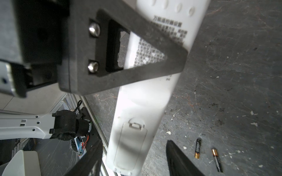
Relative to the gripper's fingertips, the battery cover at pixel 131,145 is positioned 0 cm to the left, 1 cm down and 1 cm forward.
